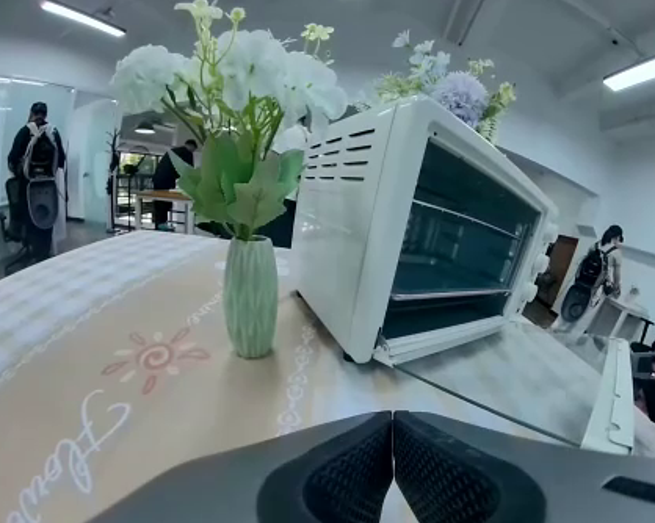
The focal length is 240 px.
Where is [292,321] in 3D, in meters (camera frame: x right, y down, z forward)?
(-0.054, 0.087, 0.348)

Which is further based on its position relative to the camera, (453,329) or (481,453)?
(453,329)

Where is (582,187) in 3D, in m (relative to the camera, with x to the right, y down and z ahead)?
(3.915, -1.430, 2.413)

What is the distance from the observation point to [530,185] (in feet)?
0.844

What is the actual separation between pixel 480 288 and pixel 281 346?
305 millimetres

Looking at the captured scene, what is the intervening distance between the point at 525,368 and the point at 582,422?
0.122 metres

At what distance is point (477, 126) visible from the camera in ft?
0.732

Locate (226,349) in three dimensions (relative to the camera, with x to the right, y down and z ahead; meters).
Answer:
(-0.123, 0.100, 0.269)

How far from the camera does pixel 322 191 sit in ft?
1.018

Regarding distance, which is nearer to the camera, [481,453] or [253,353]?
[481,453]

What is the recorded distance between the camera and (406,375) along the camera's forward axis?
250 mm

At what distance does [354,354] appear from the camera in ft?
0.776

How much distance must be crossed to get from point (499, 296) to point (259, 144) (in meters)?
0.451

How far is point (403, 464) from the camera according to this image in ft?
0.250

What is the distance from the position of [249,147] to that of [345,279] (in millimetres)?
148

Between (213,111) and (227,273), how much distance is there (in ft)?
0.450

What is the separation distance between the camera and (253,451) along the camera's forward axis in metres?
0.070

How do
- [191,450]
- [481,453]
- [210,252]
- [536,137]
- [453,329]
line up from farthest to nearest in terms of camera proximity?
1. [536,137]
2. [210,252]
3. [453,329]
4. [191,450]
5. [481,453]

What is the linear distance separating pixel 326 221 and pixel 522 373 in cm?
36.2

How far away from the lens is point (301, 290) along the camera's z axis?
387mm

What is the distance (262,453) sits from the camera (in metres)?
0.068

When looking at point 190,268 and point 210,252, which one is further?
point 210,252

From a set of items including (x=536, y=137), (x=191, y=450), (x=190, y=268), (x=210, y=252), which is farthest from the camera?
(x=536, y=137)
